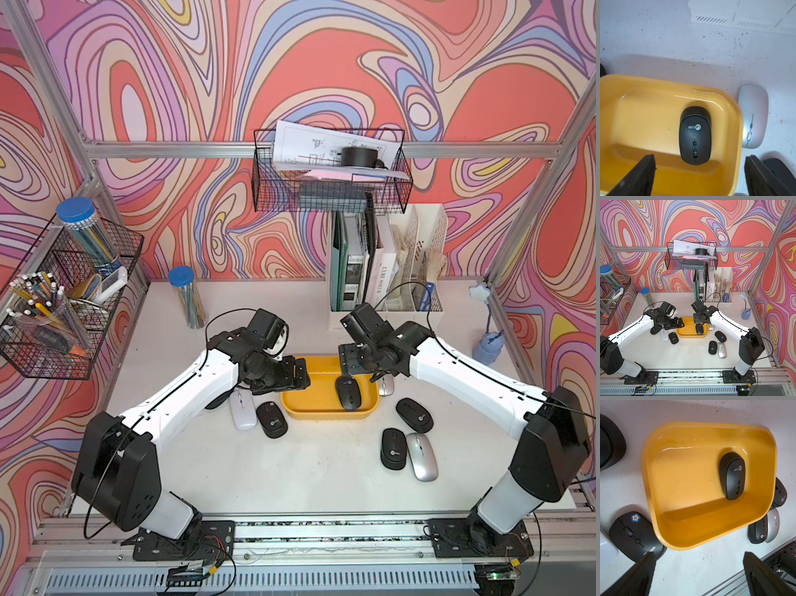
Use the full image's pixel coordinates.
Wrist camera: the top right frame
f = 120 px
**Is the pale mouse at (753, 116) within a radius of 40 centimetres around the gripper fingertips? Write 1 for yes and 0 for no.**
1

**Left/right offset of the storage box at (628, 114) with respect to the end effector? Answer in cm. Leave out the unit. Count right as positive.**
-15.2

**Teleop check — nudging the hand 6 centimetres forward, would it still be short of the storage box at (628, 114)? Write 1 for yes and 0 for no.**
1

